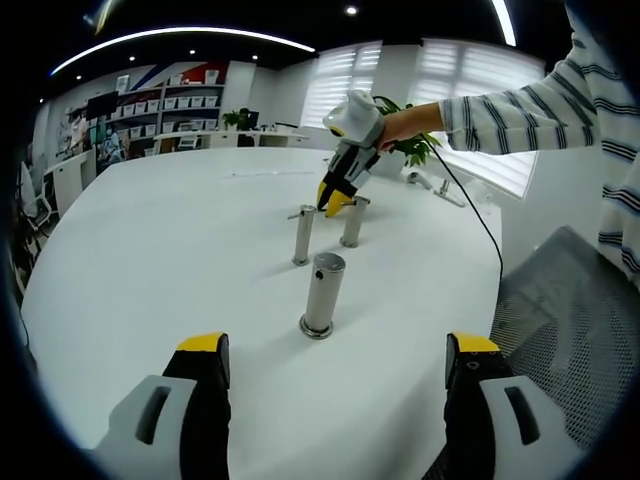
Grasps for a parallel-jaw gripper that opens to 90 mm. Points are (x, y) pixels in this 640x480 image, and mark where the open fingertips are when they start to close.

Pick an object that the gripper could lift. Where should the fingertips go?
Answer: [[292, 296], [349, 296]]

